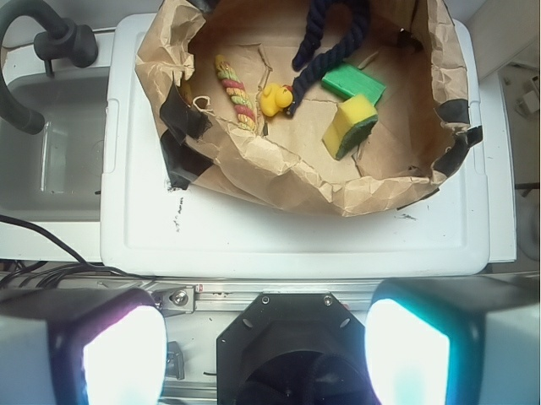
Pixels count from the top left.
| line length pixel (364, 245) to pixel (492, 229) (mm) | 150 |
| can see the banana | False. |
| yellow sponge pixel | (351, 126) |
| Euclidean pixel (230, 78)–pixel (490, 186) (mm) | 304 |
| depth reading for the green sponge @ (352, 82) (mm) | 279 |
